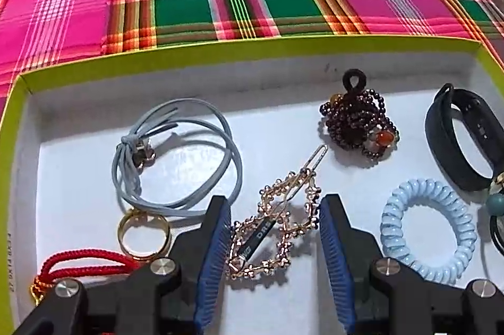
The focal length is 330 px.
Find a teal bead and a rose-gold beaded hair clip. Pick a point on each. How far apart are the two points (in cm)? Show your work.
Teal bead: pixel (497, 204), depth ≈ 13.3 cm
Rose-gold beaded hair clip: pixel (247, 235), depth ≈ 12.2 cm
Offset across the image ≈ 12.4 cm
Depth offset = 13.3 - 12.2 = 1.1 cm
Total distance = √(offset across the image² + depth offset²) = √(12.4² + 1.1²) = 12.4 cm
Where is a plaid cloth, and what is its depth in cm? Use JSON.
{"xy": [82, 5], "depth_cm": 18.4}
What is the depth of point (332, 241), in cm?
9.3
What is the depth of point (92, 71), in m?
0.127
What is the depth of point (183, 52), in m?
0.137
